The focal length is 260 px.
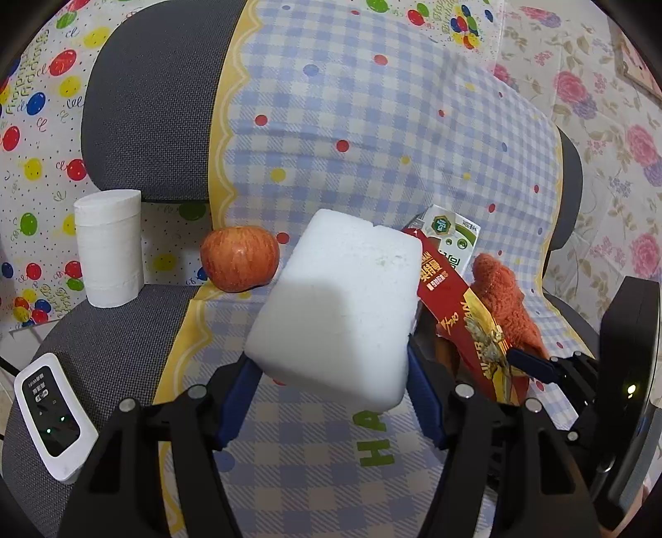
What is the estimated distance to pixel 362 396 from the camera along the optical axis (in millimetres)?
89

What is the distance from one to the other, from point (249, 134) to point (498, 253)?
1.318 ft

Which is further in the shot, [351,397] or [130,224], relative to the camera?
[130,224]

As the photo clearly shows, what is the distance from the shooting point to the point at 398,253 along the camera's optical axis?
0.136 m

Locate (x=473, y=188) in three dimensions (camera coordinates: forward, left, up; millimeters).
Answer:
(292, -195, 125)

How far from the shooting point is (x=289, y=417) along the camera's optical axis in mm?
149

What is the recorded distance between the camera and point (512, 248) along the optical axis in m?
0.361

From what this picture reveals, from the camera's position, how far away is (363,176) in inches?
9.75

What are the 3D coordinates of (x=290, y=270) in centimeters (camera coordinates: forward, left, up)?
(11.8, 1.9, 0.4)

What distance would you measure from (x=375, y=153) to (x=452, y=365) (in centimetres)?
21.1

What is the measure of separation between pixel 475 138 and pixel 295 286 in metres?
0.320

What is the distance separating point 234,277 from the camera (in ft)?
0.742

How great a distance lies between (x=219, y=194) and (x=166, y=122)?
9.9cm

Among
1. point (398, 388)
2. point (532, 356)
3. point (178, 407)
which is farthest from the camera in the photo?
point (532, 356)

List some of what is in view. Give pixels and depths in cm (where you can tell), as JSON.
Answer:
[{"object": "paper roll", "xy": [110, 248]}, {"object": "apple", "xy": [240, 259], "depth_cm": 22.2}, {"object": "white foam block", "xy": [335, 306], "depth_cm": 10.8}, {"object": "grey chair", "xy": [153, 95], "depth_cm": 15.6}, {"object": "checked cloth", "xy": [331, 124], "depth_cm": 21.5}]

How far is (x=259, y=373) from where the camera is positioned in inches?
3.94

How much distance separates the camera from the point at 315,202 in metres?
0.260

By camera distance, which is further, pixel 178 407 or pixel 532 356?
pixel 532 356
